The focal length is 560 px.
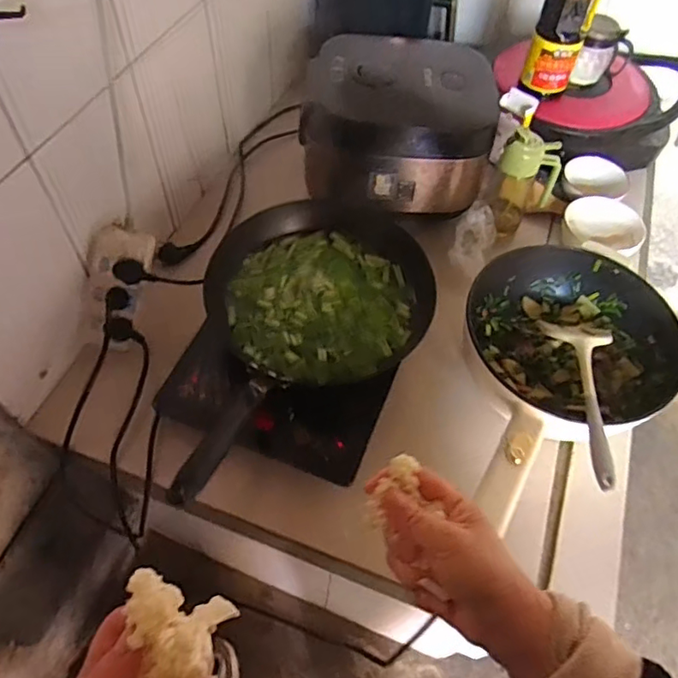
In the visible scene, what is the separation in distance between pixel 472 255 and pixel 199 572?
0.912 meters

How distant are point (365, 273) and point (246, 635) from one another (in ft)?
2.906

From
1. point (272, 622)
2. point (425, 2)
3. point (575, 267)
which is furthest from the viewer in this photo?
point (272, 622)

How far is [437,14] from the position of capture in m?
1.259

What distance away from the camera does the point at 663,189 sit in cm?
144.8

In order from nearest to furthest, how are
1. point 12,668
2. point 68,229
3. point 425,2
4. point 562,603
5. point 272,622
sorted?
1. point 562,603
2. point 68,229
3. point 12,668
4. point 425,2
5. point 272,622

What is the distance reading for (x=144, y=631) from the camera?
314 mm

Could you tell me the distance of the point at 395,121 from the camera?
2.669ft

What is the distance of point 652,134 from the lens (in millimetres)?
1042

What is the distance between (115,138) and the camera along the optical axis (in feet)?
2.262

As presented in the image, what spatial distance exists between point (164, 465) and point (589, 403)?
0.534 m

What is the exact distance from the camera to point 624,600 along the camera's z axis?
127.1 cm

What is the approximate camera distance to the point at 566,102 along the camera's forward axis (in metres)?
1.025

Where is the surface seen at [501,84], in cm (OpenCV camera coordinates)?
(30.1, -47.3, 104.1)

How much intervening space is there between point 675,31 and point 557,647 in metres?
1.343

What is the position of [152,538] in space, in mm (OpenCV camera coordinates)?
(-414, 442, 1247)

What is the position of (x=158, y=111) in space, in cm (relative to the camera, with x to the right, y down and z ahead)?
(-26.1, -33.0, 81.4)

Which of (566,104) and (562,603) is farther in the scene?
(566,104)

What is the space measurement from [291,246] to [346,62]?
316 millimetres

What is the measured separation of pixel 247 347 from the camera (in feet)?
2.363

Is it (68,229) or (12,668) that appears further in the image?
(12,668)

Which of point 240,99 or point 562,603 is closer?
point 562,603

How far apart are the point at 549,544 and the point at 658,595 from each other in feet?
2.649
